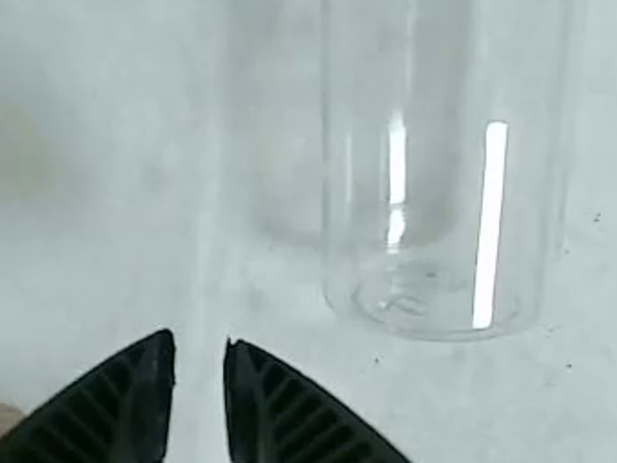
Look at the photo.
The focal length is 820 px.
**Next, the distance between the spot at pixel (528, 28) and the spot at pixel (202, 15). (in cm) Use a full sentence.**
The segment joining the spot at pixel (528, 28) and the spot at pixel (202, 15) has a length of 6.2cm.

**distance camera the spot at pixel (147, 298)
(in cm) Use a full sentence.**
The distance between the lens and the spot at pixel (147, 298) is 16.6cm.

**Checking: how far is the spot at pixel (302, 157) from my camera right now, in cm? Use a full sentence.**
The camera is separated from the spot at pixel (302, 157) by 16.2cm.

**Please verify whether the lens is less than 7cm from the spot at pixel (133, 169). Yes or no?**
no

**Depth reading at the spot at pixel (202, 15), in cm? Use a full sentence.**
The spot at pixel (202, 15) lies at roughly 15.0cm from the camera.

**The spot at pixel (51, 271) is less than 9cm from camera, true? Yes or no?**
no

